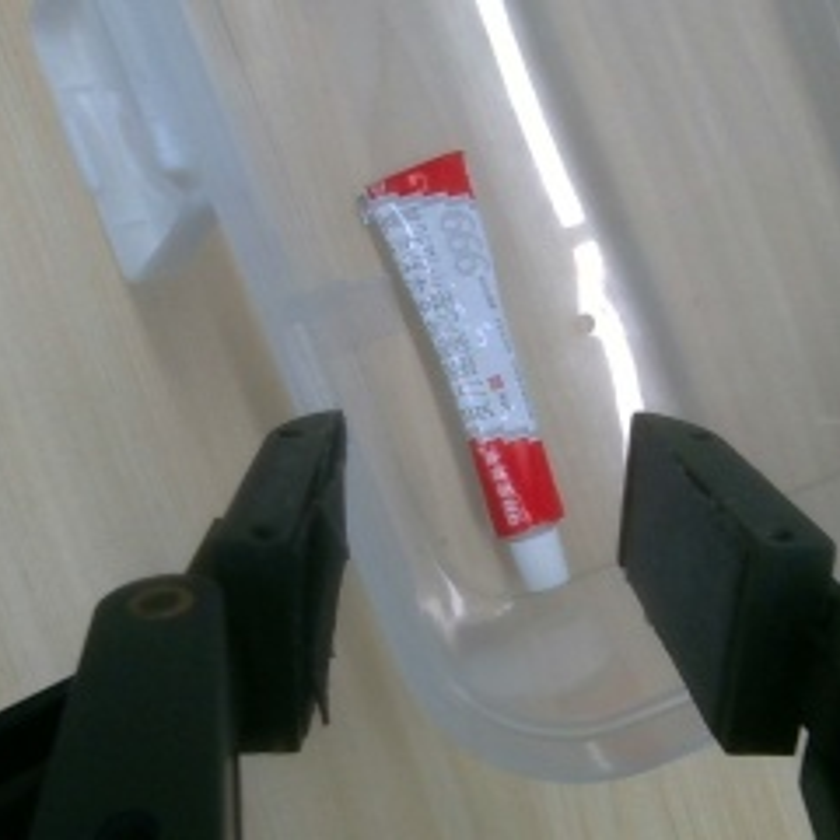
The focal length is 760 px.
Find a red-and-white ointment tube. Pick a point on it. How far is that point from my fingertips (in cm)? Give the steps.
Where the fingertips would meet: pixel (474, 478), depth ≈ 11.2 cm
Red-and-white ointment tube: pixel (418, 201), depth ≈ 22.6 cm
Ahead = object depth - fingertip depth = 22.6 - 11.2 = 11.4 cm
Right of the fingertips ≈ -0.7 cm
Down from the fingertips ≈ -7.4 cm
Straight-line distance = sqrt(ahead^2 + right^2 + down^2) = sqrt(11.4^2 + (-0.7)^2 + (-7.4)^2) = 13.6 cm
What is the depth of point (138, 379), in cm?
23.7
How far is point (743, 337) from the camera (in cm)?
23.8
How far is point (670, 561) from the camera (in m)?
0.09
